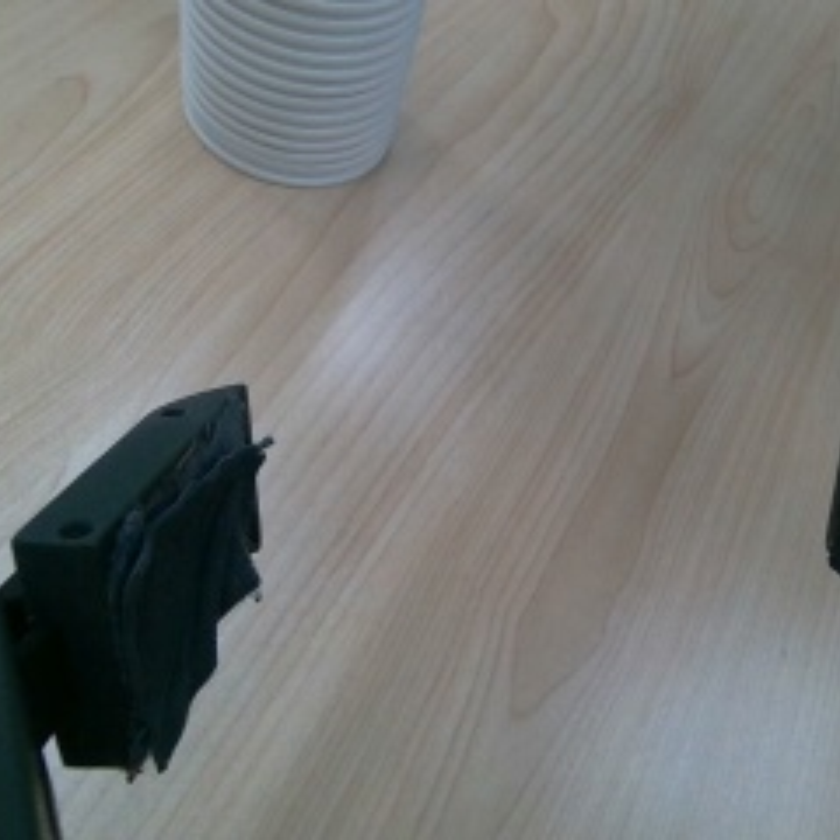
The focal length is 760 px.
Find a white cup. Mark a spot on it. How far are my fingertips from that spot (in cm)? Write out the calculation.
Where the fingertips would meet: pixel (536, 433), depth ≈ 11.2 cm
White cup: pixel (295, 64), depth ≈ 21.5 cm
Forward = object depth − fingertip depth = 21.5 − 11.2 = 10.3 cm
Right of the fingertips ≈ -5.9 cm
Down from the fingertips ≈ -10.3 cm
Straight-line distance = √(forward² + right² + down²) = √(10.3² + (-5.9)² + (-10.3)²) = 15.7 cm
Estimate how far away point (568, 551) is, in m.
0.22
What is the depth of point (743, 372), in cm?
27.0
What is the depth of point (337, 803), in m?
0.17
